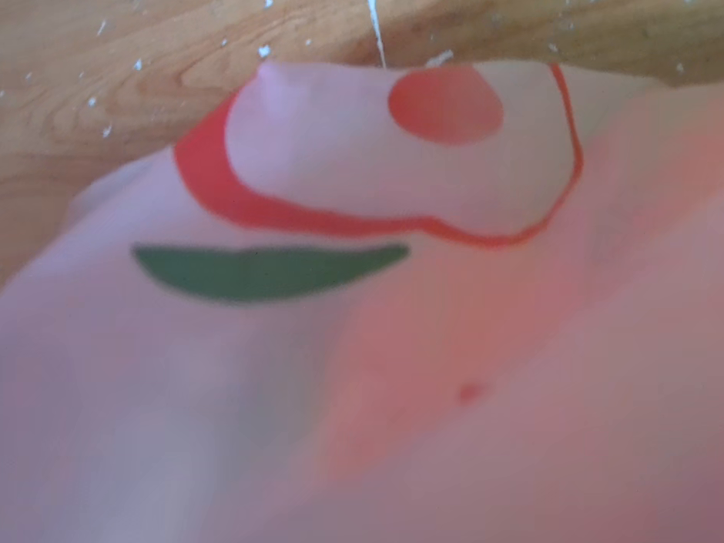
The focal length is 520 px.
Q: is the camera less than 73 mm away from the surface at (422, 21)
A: no
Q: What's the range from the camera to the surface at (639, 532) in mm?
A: 70 mm
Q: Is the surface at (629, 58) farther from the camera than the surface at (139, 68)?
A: no
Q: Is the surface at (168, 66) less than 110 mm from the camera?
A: no
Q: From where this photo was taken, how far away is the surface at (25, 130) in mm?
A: 287 mm
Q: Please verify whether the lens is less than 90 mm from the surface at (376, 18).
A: no
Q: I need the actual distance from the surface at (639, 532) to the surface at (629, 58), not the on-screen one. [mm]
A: 111 mm
